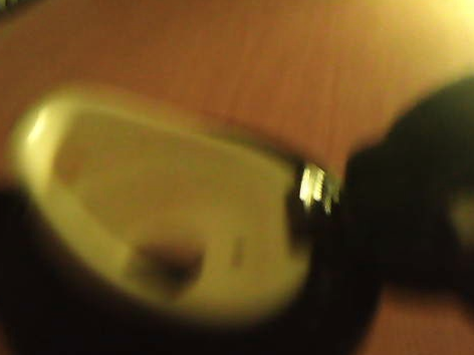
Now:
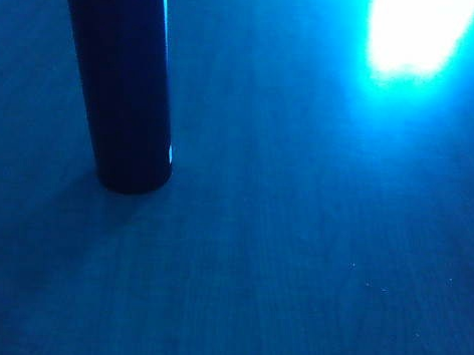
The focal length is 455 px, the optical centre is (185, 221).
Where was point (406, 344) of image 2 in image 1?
out of view
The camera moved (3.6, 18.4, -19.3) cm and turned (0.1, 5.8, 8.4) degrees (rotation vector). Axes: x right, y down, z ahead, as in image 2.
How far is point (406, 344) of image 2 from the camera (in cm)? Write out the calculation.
Same point in image 1: out of view, so can't triangulate
Estimated depth ~ 27.1 cm
